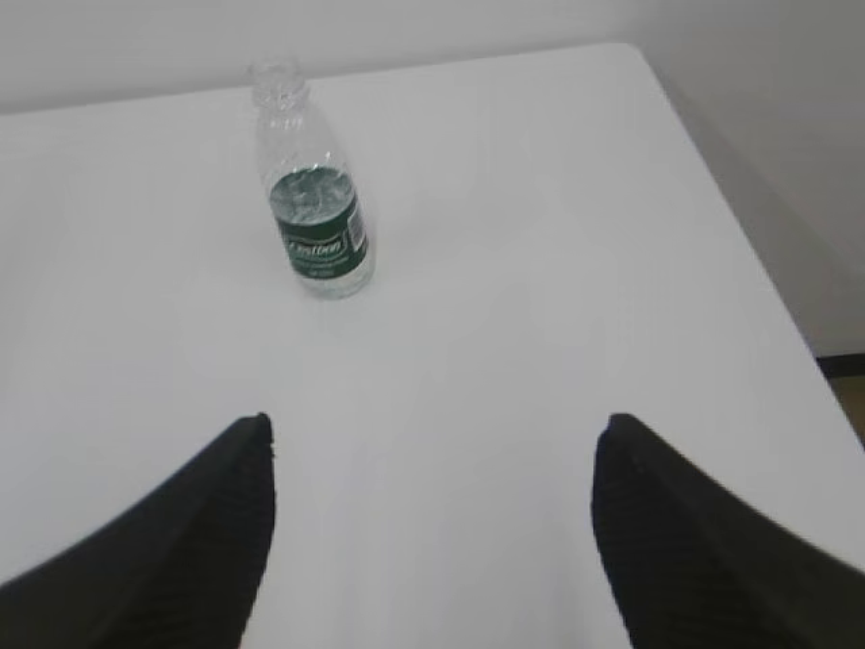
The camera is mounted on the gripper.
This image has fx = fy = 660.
Could you tell me the width of the bottle at x=307, y=181? Measure in inches. Round it. Say it as you would aloud. two inches
Determine the length of the bottle at x=307, y=181. Measure in inches. Round it. Say it as you would aloud. seven inches
